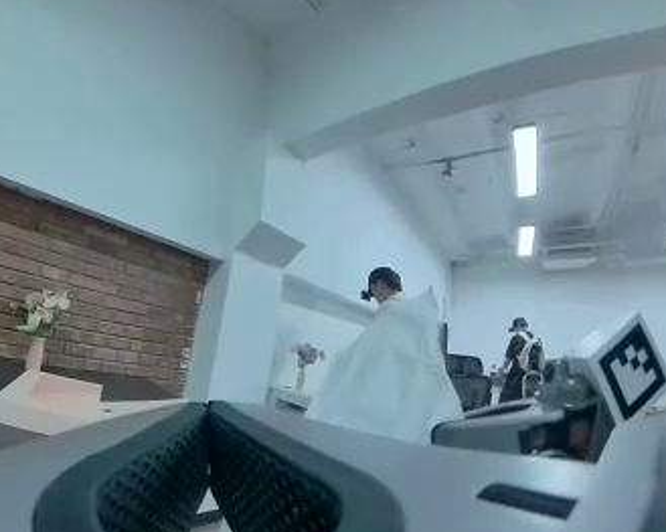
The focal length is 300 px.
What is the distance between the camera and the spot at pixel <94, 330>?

99.8 cm

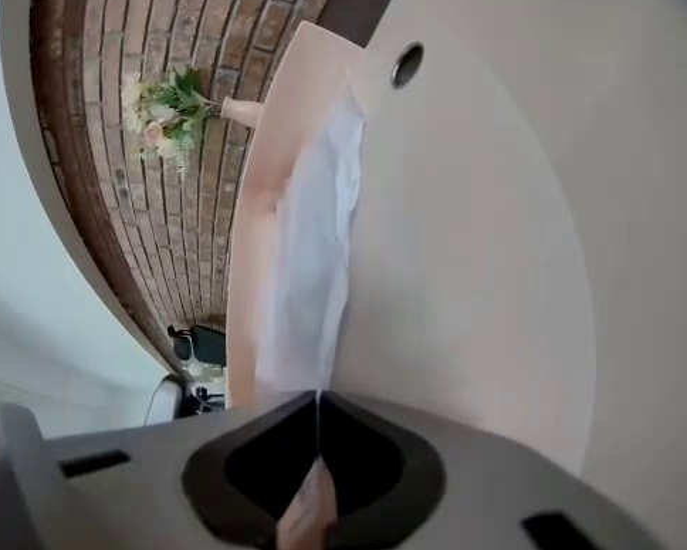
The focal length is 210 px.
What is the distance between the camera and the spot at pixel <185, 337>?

112.9 cm

